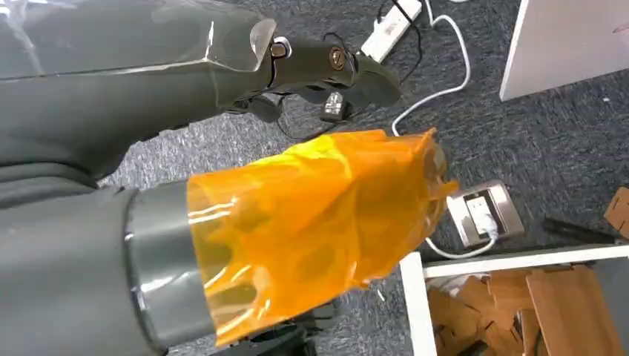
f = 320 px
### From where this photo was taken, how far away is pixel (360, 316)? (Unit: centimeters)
57.8 centimeters.

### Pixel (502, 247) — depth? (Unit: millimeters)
553 millimeters.

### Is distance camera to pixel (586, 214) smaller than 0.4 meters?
No.

